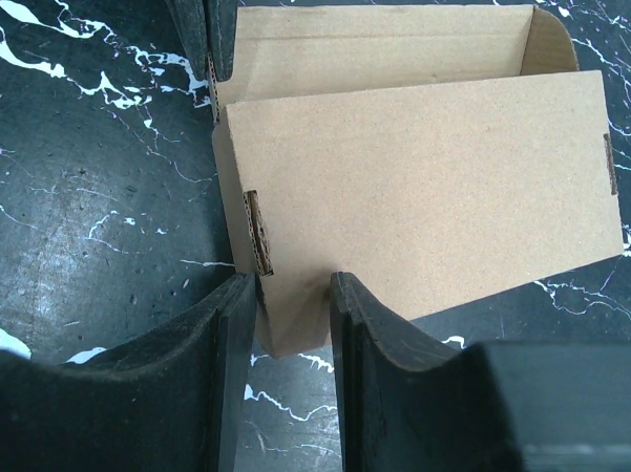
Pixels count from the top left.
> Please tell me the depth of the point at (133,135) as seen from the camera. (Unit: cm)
18.0 cm
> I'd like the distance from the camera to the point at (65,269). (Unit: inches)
6.7 in
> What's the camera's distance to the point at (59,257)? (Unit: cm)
16.9 cm
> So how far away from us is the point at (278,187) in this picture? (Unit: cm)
14.5 cm
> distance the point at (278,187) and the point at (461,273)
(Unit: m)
0.084 m
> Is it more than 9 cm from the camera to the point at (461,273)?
Yes
